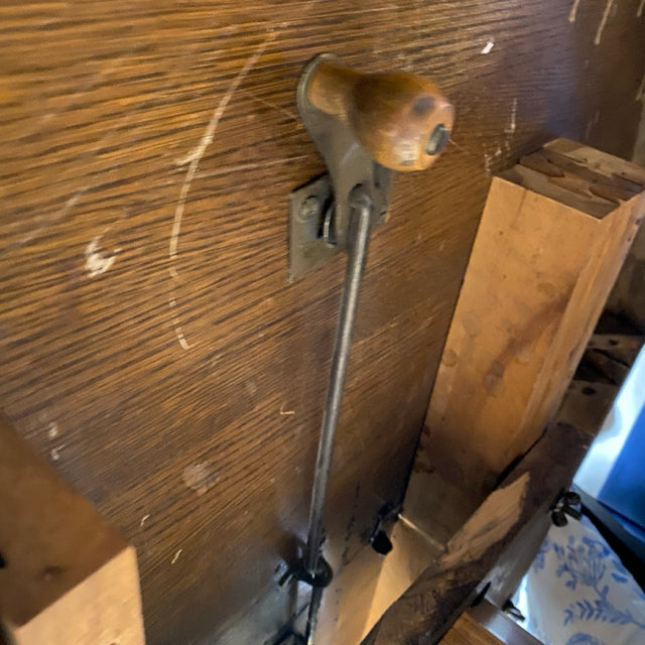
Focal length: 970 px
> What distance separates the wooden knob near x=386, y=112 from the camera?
around 31.0 centimetres
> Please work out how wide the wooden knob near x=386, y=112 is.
around 2.8 centimetres
